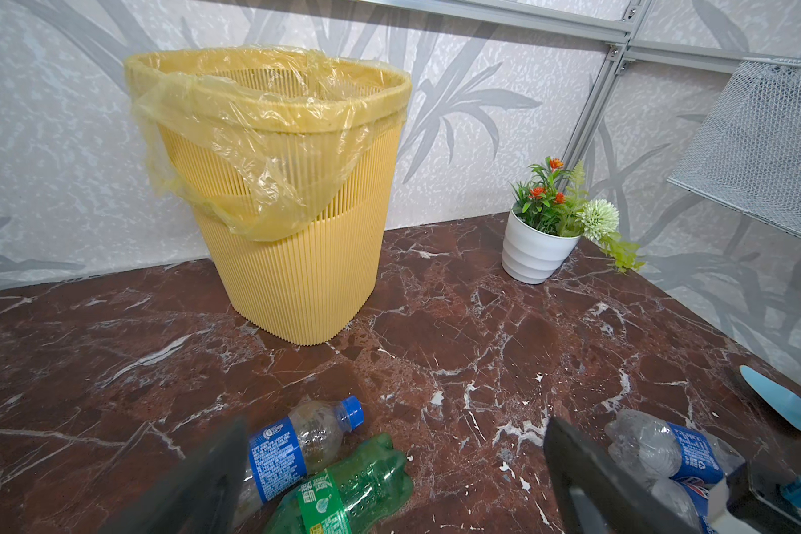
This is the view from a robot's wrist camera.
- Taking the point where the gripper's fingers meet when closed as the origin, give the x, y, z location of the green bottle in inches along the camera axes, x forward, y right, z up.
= (5.9, -1.8, -5.1)
